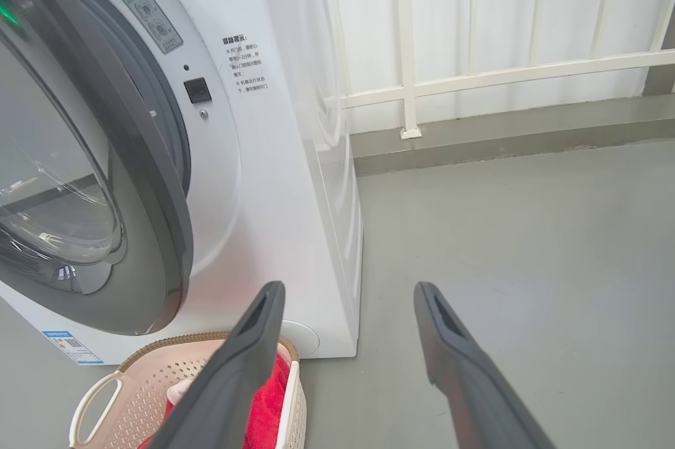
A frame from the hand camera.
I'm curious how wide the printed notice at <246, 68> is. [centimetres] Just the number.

3.3

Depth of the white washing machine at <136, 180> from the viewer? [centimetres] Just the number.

23.4

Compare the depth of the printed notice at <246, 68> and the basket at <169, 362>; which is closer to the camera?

printed notice

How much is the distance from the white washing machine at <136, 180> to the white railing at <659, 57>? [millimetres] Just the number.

1432

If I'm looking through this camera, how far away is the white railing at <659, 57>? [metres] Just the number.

0.939

